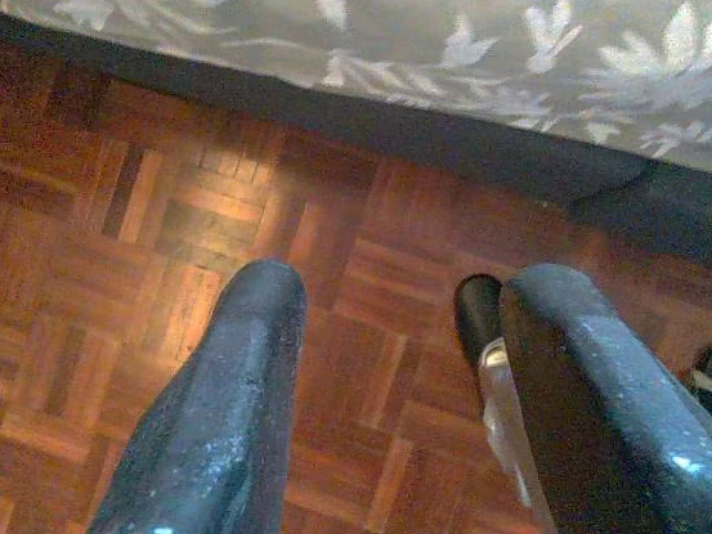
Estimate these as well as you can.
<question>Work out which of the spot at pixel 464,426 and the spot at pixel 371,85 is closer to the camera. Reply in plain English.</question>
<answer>It looks like the spot at pixel 371,85 is nearer.</answer>
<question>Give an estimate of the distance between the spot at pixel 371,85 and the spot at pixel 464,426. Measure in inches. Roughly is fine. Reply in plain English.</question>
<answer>19 in or so.</answer>
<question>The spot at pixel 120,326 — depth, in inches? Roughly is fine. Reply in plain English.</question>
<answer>It's roughly 29 in from the lens.</answer>
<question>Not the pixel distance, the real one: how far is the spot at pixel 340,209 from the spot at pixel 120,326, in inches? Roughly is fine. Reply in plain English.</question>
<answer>14 in or so.</answer>
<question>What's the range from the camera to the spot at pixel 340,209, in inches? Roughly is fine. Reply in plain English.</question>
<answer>About 28 in.</answer>
